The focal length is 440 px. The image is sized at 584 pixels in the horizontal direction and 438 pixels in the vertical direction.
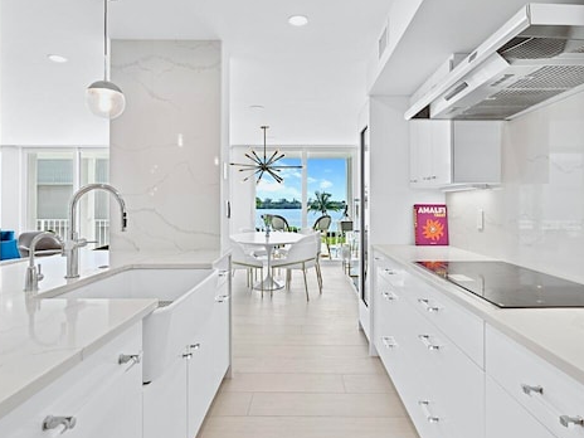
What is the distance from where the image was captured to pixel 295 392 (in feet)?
9.30

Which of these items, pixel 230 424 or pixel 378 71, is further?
pixel 378 71

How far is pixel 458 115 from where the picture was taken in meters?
2.31

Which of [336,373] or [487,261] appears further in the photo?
[336,373]

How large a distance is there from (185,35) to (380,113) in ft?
5.19

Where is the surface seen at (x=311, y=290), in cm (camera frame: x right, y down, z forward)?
(28, 99, 613)

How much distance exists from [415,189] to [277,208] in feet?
19.1

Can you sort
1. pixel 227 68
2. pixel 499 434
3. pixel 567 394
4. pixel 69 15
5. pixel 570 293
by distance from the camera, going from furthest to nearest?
1. pixel 227 68
2. pixel 69 15
3. pixel 570 293
4. pixel 499 434
5. pixel 567 394

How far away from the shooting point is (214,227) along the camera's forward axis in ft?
10.3

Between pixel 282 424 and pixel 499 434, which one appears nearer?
pixel 499 434

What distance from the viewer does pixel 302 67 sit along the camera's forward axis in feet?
12.4

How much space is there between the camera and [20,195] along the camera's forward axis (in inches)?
344

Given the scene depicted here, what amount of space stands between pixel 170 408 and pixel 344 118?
4.99m

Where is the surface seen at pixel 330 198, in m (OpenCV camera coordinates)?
(0.80, -0.44, 8.93)

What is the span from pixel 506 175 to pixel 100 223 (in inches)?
315

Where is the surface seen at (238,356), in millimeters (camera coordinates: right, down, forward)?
(-420, 1086, 3507)

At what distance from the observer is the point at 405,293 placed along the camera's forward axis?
7.90 feet

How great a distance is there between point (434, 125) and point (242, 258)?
3.50 metres

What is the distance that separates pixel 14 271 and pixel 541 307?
2251 millimetres

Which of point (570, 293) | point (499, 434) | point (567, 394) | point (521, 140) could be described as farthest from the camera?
point (521, 140)

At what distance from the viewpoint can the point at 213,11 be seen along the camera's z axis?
2.66 metres

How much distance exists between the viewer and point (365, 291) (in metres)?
3.90

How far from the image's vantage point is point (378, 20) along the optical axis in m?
2.73
